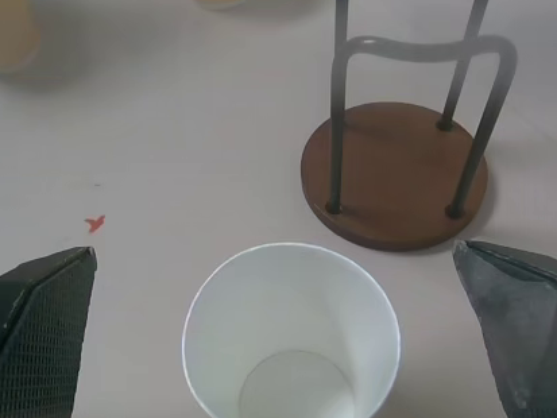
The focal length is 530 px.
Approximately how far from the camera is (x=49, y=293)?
0.075m

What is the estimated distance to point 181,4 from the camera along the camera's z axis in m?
0.438

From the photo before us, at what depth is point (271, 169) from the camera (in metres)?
0.327

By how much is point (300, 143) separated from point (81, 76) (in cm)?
18.1

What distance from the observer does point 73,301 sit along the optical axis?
0.281 feet

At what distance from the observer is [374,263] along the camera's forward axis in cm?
28.8

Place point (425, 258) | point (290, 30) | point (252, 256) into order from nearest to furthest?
point (252, 256) < point (425, 258) < point (290, 30)

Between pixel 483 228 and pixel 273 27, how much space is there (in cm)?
22.1

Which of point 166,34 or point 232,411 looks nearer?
point 232,411

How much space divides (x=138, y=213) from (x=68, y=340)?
9.24 inches

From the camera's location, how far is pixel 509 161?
1.059ft

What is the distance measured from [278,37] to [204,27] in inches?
2.42

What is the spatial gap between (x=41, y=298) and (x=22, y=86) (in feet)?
1.220

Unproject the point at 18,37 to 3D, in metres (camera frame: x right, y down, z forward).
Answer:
(-0.203, -0.134, 0.398)

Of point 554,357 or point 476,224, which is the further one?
point 476,224

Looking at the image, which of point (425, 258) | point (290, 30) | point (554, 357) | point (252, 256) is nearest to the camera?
point (554, 357)

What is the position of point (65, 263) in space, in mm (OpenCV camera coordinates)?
(-35, 9, 85)

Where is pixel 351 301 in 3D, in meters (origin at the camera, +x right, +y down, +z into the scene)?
(0.029, 0.037, 0.218)

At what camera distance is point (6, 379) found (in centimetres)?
6.2

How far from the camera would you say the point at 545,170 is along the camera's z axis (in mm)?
319

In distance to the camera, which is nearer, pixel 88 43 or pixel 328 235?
pixel 328 235

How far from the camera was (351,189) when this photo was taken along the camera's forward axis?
1.018 feet

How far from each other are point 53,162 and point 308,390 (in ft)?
0.719
